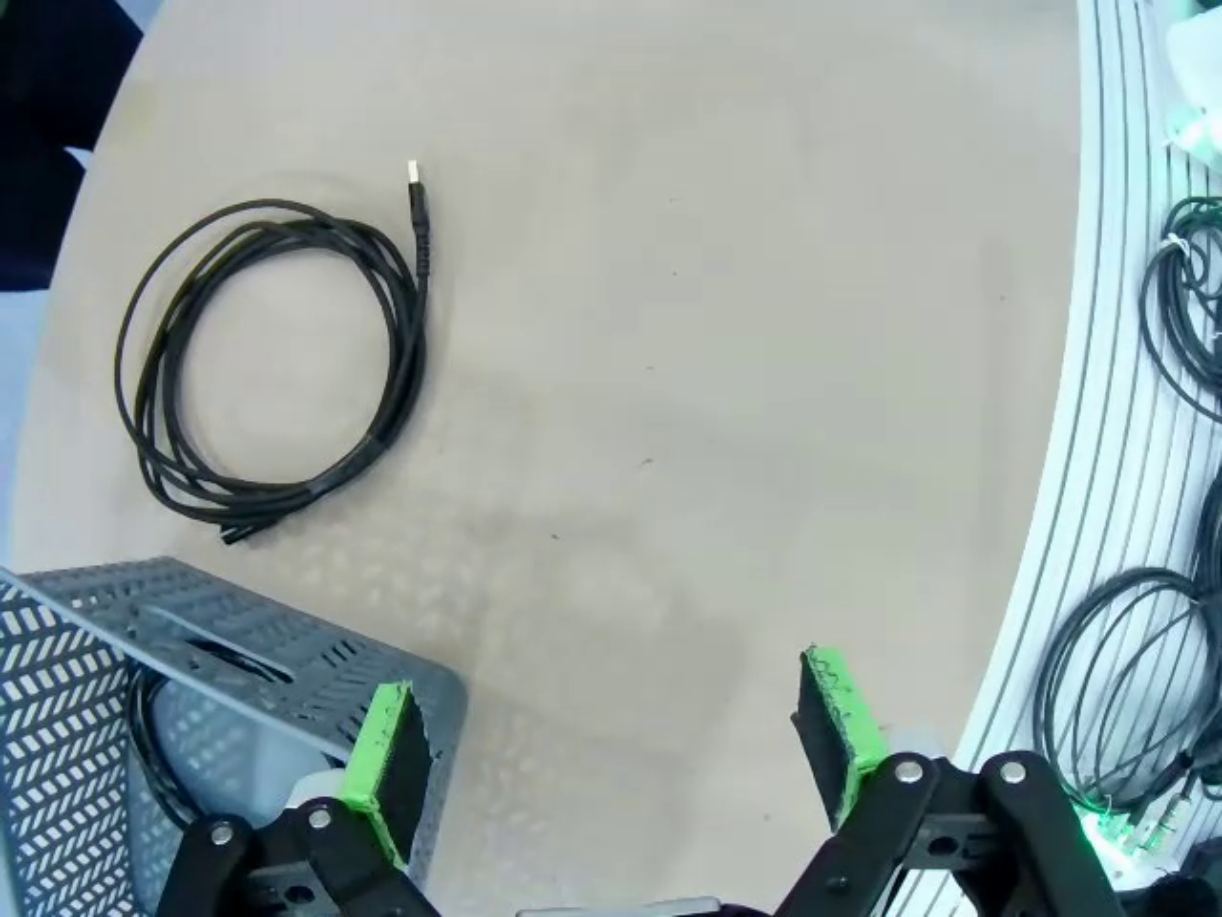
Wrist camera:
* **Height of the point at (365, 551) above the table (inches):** 0.0
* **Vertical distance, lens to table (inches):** 12.6
